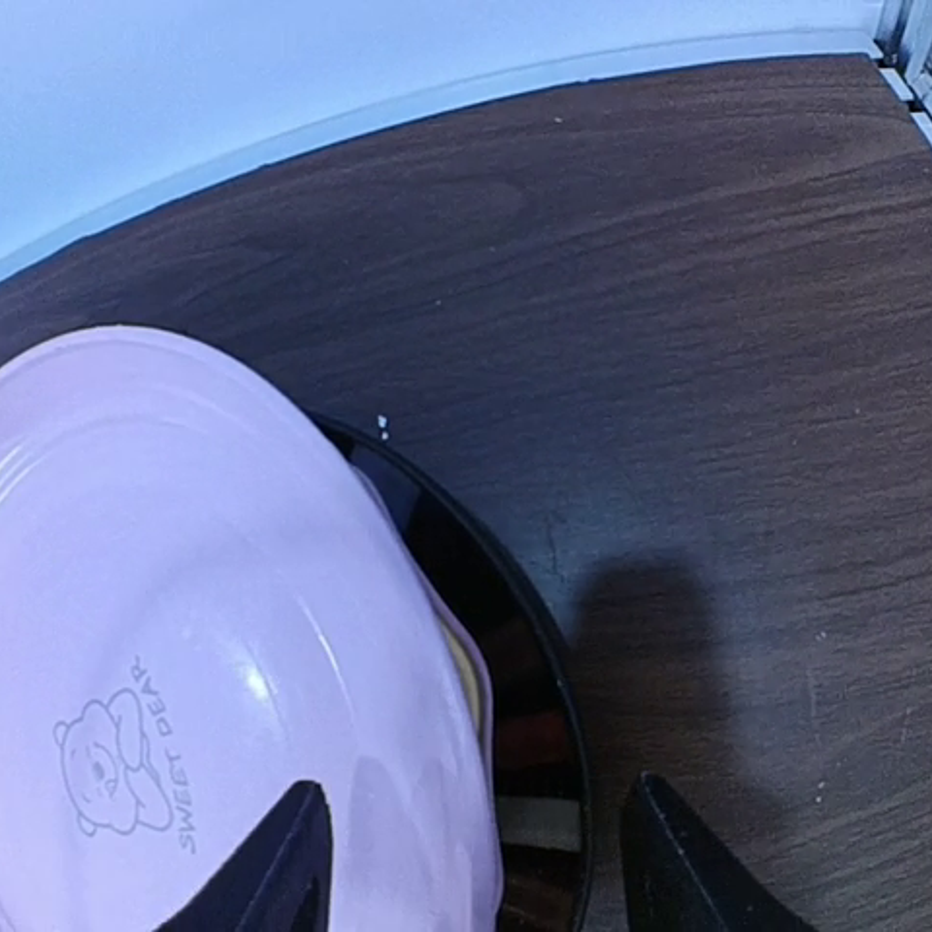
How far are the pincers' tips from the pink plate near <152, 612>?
That's about 3.2 inches.
